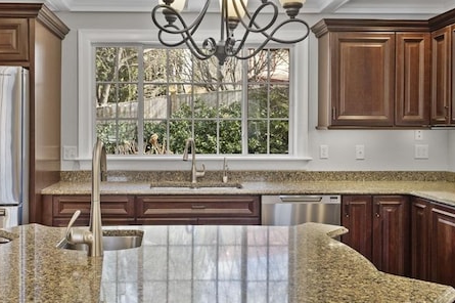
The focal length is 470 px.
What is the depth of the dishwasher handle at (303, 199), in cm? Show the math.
Edges: (280, 198), (322, 198)
Real span: about 32.3 cm
Span in pixels = 322 - 280 = 42 px
Depth = focal length * real span / span in pixels = 470 * 32.3 / 42 = 361.5 cm
